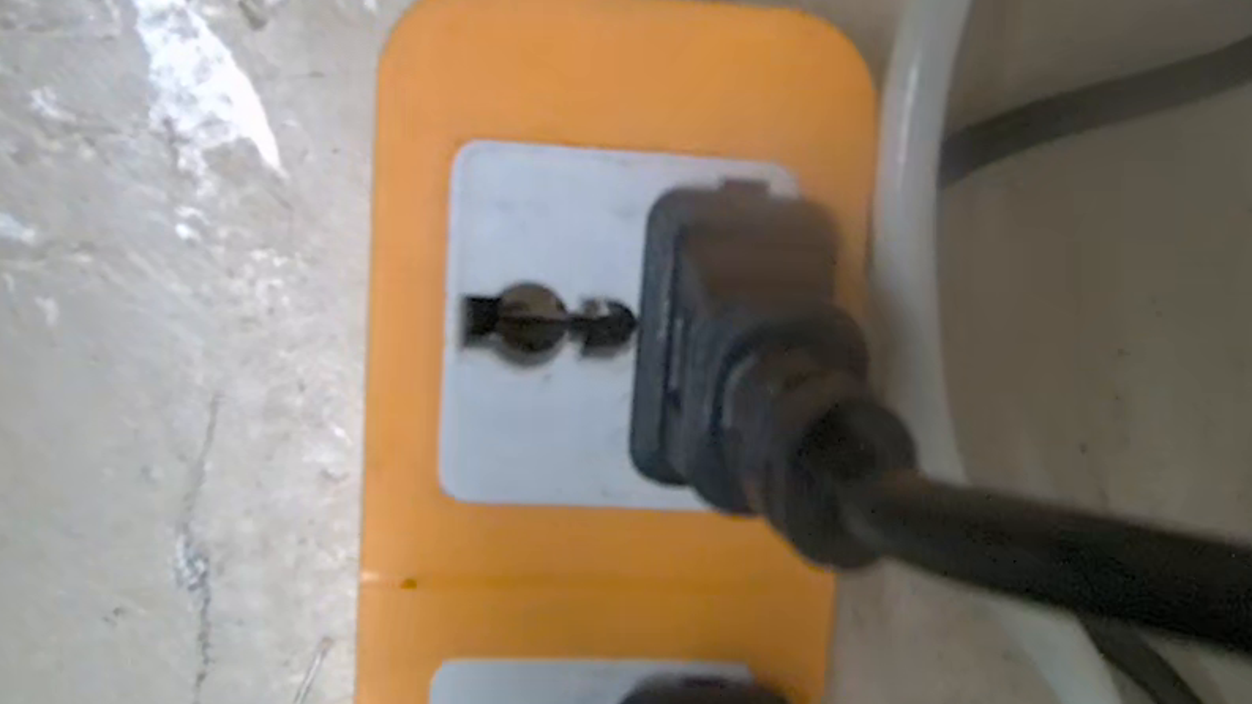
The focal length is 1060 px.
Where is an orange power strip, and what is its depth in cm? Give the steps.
Pixel: (567, 67)
Endpoints: (362, 578), (831, 595)
Span in pixels = √((831 - 362)² + (595 - 578)²) = 469 px
Physical span ≈ 4.7 cm
Depth = focal length × physical span / span in pixels = 1060 × 4.7 / 469 = 10.6 cm
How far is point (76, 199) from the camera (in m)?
0.127
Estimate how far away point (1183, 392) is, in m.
0.145
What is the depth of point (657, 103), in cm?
10.2
